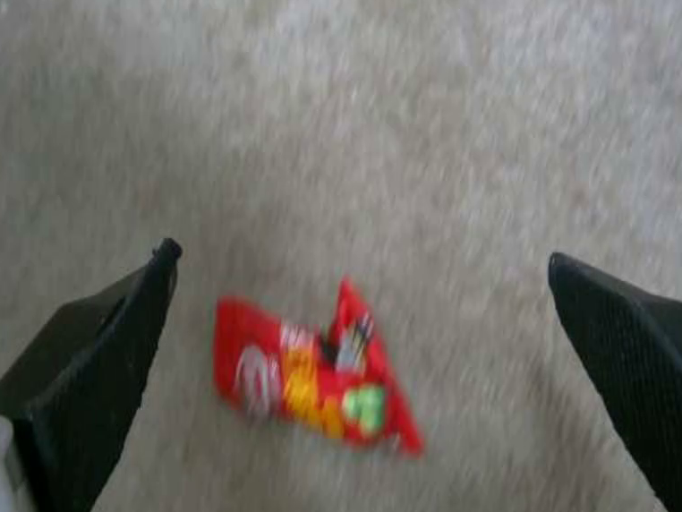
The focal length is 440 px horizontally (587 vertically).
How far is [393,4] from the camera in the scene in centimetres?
20.4

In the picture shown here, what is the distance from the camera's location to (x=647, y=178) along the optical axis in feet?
0.571

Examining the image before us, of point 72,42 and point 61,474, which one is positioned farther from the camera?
point 72,42

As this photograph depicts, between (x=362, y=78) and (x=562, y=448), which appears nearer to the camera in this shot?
(x=562, y=448)

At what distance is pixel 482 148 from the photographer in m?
0.180

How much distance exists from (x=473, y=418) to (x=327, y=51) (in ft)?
0.427

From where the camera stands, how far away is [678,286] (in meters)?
0.158

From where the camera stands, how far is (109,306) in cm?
9.0

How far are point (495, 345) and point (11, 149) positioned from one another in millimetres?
200

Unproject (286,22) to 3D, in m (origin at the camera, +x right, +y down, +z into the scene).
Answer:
(-0.025, -0.079, 0.200)

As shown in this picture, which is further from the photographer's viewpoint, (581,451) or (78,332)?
(581,451)

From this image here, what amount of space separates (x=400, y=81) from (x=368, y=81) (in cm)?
1.4

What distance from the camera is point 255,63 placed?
0.194 m

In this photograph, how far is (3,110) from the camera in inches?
7.04

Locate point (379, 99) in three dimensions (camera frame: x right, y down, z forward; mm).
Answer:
(17, -50, 188)

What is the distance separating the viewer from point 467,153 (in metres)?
0.179

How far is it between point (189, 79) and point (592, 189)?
170 millimetres
